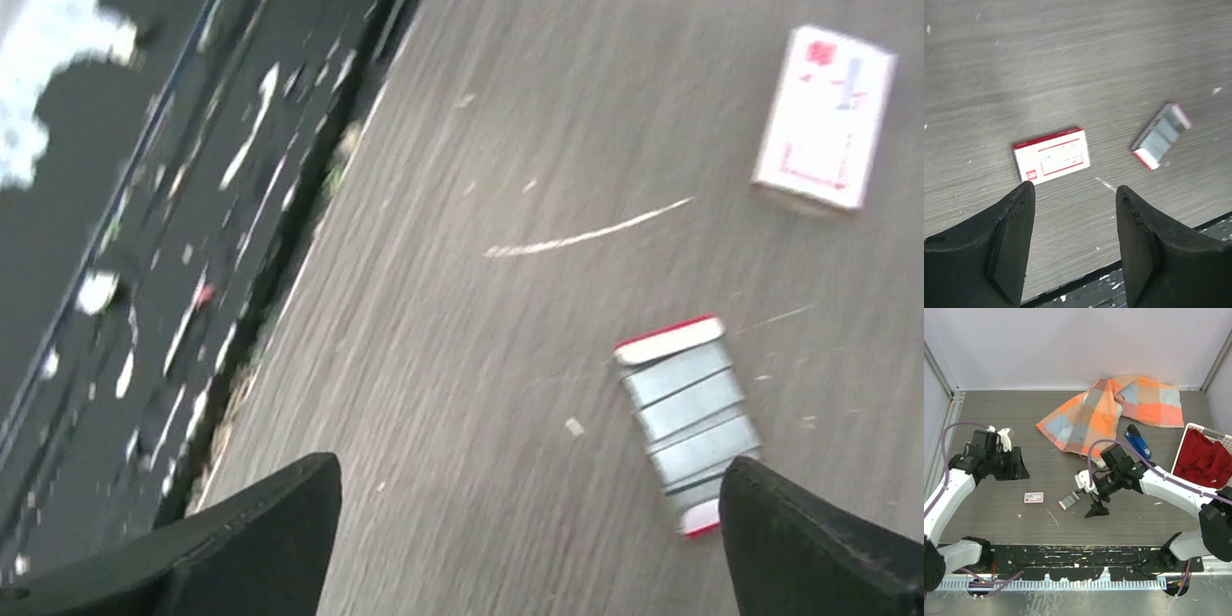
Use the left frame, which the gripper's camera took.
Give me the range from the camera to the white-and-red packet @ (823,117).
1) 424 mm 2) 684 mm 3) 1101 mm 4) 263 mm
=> 4
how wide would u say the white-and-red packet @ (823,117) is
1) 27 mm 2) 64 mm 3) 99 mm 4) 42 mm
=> 4
